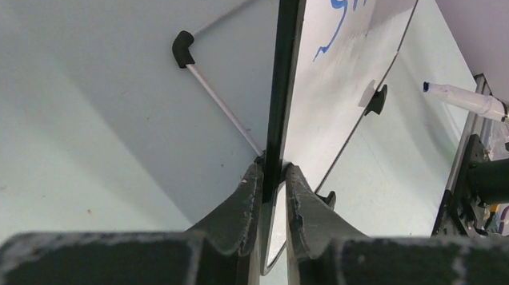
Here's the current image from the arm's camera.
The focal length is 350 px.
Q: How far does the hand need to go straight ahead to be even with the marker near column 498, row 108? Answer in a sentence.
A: The forward distance from the fingertips along the gripper's axis to the marker near column 498, row 108 is 34 millimeters.
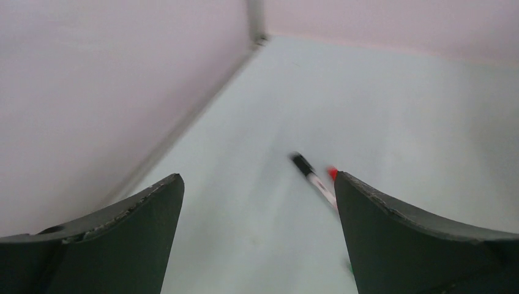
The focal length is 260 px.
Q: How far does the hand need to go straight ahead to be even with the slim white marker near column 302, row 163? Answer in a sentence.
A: The forward distance from the fingertips along the gripper's axis to the slim white marker near column 302, row 163 is 116 millimeters.
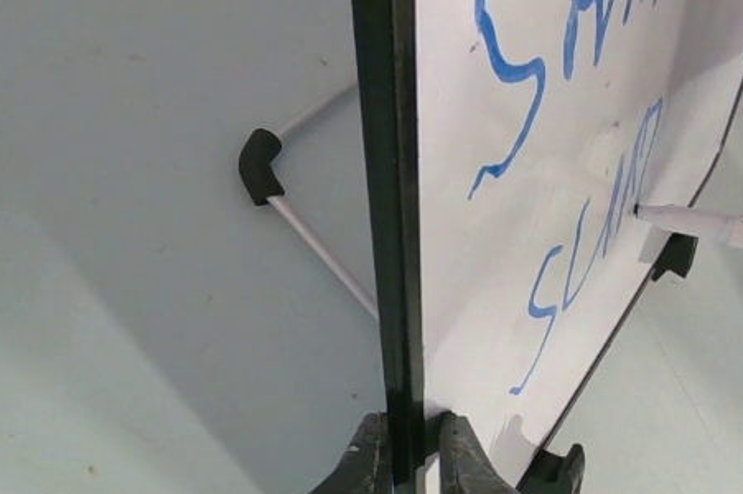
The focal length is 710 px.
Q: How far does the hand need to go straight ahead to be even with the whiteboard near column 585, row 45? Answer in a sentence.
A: The forward distance from the fingertips along the gripper's axis to the whiteboard near column 585, row 45 is 55 millimeters.
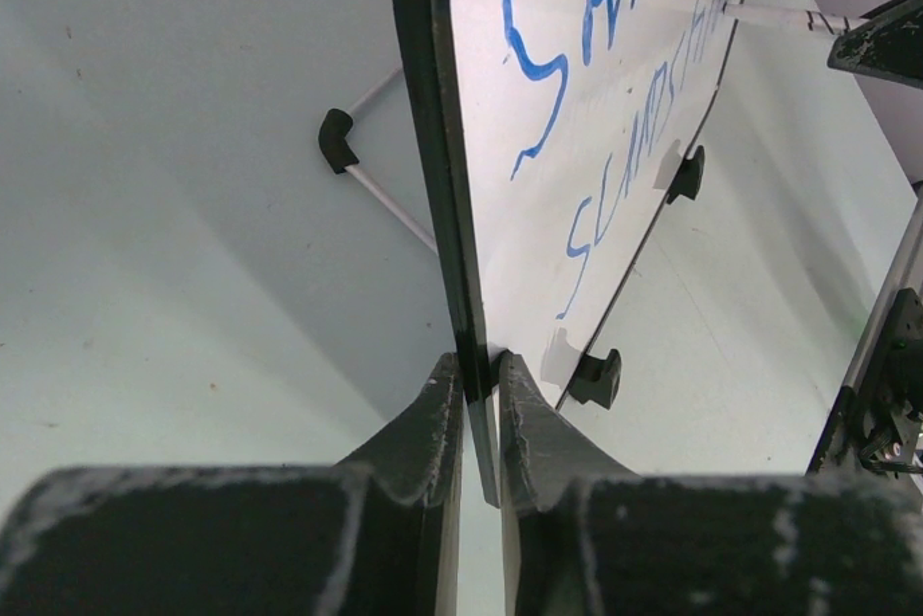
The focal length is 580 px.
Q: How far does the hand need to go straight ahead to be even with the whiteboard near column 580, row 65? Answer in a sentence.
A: The forward distance from the fingertips along the gripper's axis to the whiteboard near column 580, row 65 is 37 millimeters.
